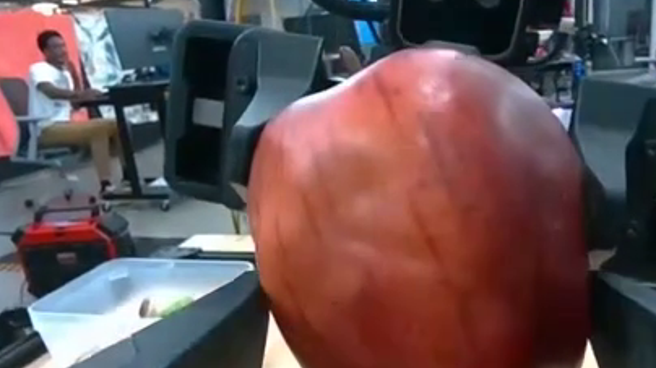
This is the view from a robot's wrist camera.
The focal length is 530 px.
**Question:** Estimate how far from the lens pixel column 127, row 180 is.
a: 455.2 cm
b: 896.7 cm
**Answer:** a

**Question:** Estimate how far from the lens pixel column 372, row 83 is.
a: 80.1 cm
b: 39.2 cm
c: 19.2 cm
d: 9.4 cm
**Answer:** d

**Question:** Estimate how far from the lens pixel column 596, row 179 is.
a: 4.8 cm
b: 10.3 cm
**Answer:** b

**Question:** Estimate how far from the lens pixel column 168, row 331 is.
a: 7.9 cm
b: 13.2 cm
**Answer:** a

**Question:** Estimate how far from the lens pixel column 179, row 88 is.
a: 18.3 cm
b: 29.4 cm
**Answer:** a

